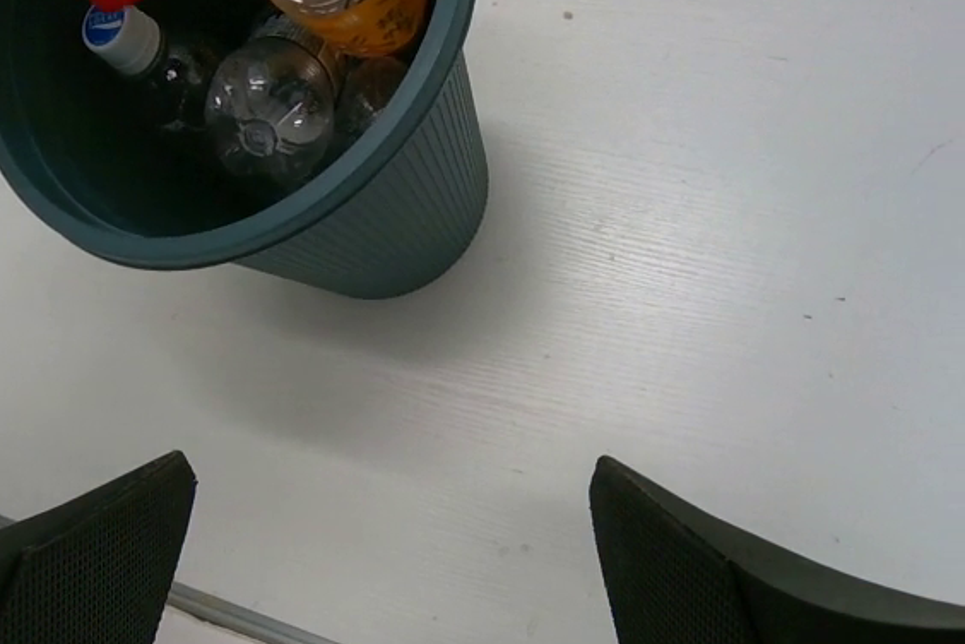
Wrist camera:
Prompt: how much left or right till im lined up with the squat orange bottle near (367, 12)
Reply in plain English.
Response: My estimate is 1.7 centimeters left.

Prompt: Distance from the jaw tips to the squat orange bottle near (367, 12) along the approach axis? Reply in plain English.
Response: Estimated 22.7 centimeters.

